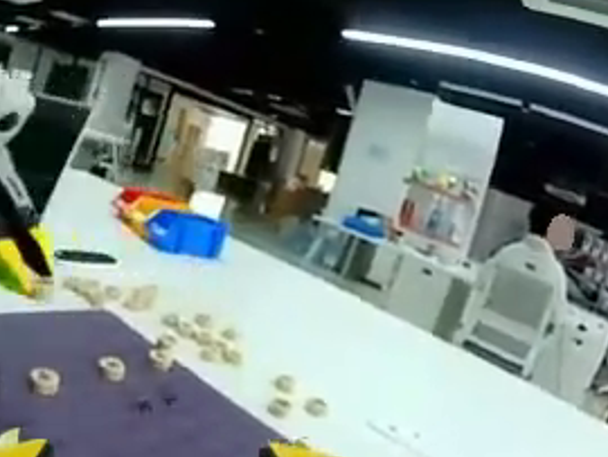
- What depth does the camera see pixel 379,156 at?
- around 539.3 cm
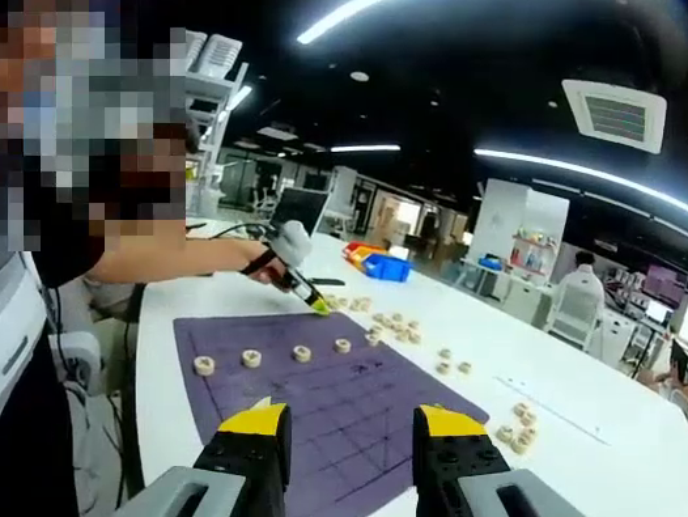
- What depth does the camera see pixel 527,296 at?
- around 260.4 cm
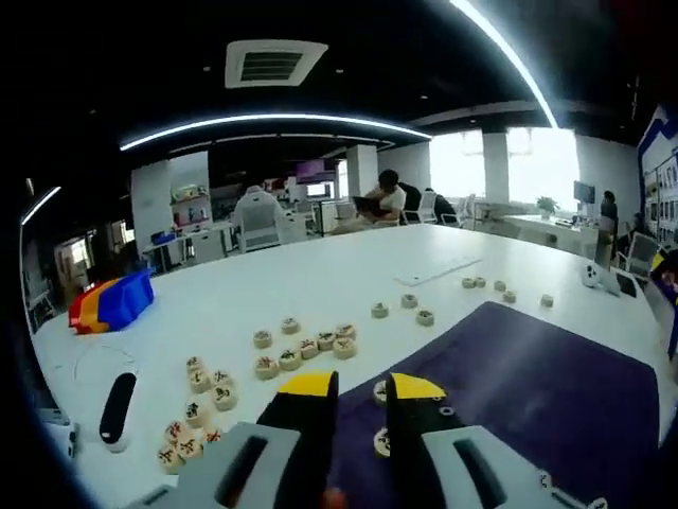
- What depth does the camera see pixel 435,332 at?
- around 27.3 cm
